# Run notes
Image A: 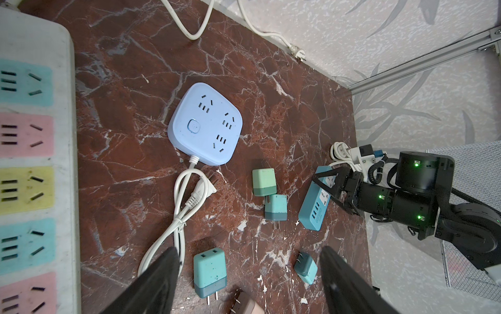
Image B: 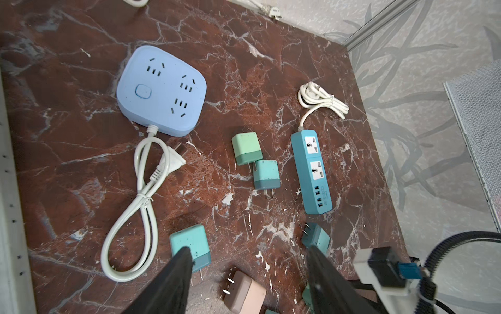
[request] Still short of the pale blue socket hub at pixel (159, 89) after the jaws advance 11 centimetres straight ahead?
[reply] yep
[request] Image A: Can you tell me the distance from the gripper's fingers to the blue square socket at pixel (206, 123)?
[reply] about 19.6 centimetres
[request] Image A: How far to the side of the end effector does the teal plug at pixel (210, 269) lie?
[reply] left by 5.2 centimetres
